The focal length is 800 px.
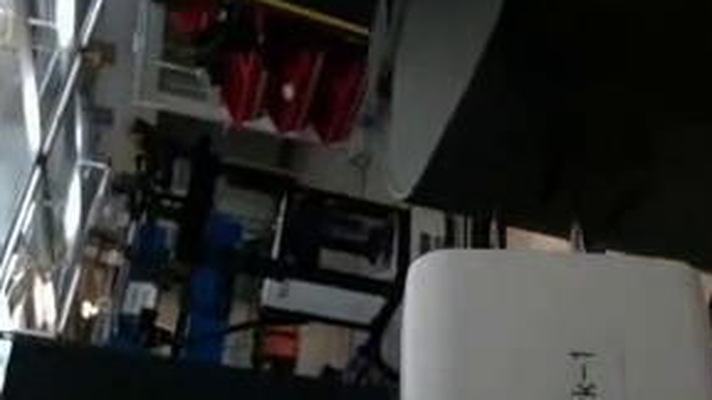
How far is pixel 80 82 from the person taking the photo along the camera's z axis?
4932 millimetres

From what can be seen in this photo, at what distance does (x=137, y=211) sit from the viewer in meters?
3.258

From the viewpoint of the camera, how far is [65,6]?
5042 millimetres

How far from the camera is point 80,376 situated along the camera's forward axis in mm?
3268

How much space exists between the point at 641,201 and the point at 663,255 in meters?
0.015

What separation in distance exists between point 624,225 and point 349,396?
3.550 metres

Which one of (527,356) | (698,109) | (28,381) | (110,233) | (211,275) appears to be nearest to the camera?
(527,356)

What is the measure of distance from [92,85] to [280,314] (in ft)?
6.778

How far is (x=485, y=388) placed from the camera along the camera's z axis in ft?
0.281

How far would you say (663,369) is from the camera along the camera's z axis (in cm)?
8.6

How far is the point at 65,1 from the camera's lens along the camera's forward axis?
504.5 centimetres

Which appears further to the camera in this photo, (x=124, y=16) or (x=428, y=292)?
(x=124, y=16)

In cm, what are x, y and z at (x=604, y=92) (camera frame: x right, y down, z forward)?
(3.7, -1.6, 11.7)

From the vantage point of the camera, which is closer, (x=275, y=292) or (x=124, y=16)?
(x=275, y=292)

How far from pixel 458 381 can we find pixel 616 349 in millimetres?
19

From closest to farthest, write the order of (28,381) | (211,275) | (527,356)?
1. (527,356)
2. (28,381)
3. (211,275)

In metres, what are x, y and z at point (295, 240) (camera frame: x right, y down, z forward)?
(-0.248, 0.183, 3.536)

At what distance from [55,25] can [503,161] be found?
5.310m

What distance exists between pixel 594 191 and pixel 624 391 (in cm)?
4.9

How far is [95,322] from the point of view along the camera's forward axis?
4.683 metres

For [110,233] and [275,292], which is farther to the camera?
[110,233]

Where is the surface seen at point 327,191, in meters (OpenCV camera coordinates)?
(-0.114, -0.031, 3.698)

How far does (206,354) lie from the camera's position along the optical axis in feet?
12.052
